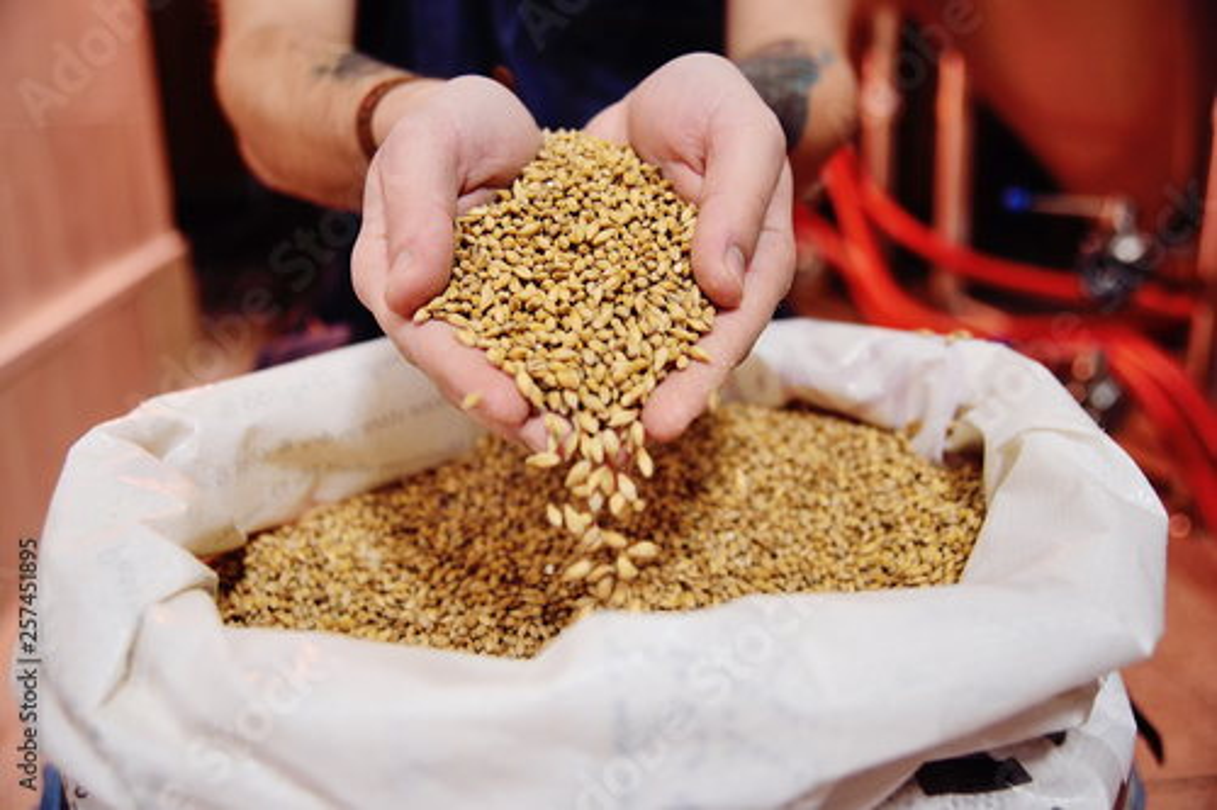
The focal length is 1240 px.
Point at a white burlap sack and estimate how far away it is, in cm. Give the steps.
Location: (604, 672)
Endpoints: (49, 633), (1159, 585)
Span in the image = sqrt((1159 - 49)^2 + (633 - 585)^2) = 1111 px
Real span: about 47.0 cm
Depth = focal length * real span / span in the image = 1240 * 47.0 / 1111 = 52.5 cm
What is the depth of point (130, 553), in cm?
57.0
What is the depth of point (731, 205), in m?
0.655
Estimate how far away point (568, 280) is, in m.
0.679
